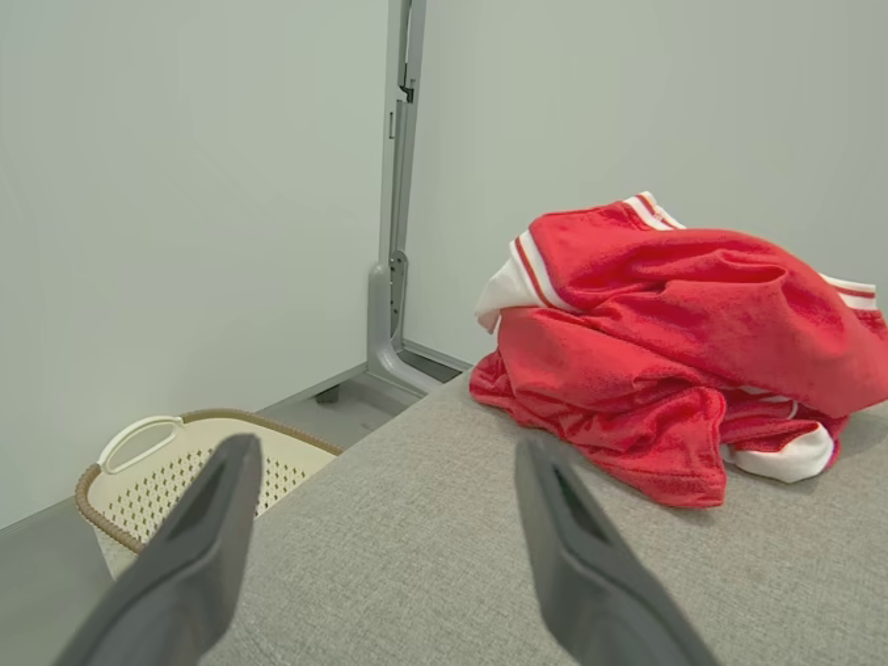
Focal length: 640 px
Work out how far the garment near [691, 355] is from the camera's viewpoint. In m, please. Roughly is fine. It's roughly 0.31 m from the lens.
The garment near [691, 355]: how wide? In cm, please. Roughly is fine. Something like 14 cm.
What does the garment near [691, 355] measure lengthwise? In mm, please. Around 213 mm, longest side.
